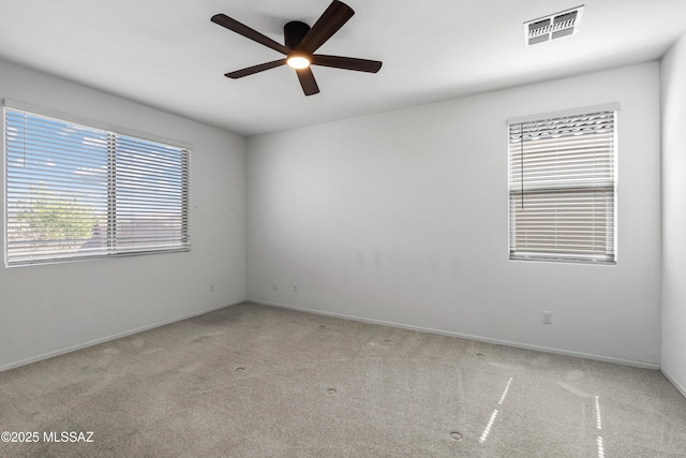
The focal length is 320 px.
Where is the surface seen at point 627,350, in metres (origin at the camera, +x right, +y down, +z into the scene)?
(2.51, 1.07, 2.83)

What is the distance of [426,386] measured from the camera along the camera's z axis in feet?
8.13

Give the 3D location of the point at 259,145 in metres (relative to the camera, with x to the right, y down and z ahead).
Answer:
(-1.30, -1.31, 5.03)

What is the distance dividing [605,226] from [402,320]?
2234mm

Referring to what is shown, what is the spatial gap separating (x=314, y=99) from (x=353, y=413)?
10.0 ft

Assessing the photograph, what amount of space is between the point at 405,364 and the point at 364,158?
97.7 inches

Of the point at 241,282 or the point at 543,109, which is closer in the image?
the point at 543,109

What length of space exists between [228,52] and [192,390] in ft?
8.70

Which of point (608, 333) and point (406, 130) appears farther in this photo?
point (406, 130)

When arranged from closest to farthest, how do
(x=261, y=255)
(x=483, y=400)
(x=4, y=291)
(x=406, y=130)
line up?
1. (x=483, y=400)
2. (x=4, y=291)
3. (x=406, y=130)
4. (x=261, y=255)

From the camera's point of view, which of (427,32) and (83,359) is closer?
(427,32)

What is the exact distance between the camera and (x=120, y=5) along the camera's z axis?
2027 millimetres

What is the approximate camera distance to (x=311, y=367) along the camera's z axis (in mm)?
2814

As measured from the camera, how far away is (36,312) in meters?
2.90

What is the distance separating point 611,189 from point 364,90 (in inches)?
98.1

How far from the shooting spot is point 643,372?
268cm

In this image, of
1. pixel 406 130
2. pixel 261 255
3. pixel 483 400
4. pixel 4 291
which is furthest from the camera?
pixel 261 255

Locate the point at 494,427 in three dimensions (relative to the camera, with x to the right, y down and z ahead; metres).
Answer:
(0.94, 1.23, 1.98)

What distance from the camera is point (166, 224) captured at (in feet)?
13.3

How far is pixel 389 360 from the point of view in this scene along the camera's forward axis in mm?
2953

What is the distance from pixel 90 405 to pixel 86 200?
203cm

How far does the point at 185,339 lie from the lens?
347 centimetres

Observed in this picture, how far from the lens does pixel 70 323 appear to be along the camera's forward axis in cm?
312
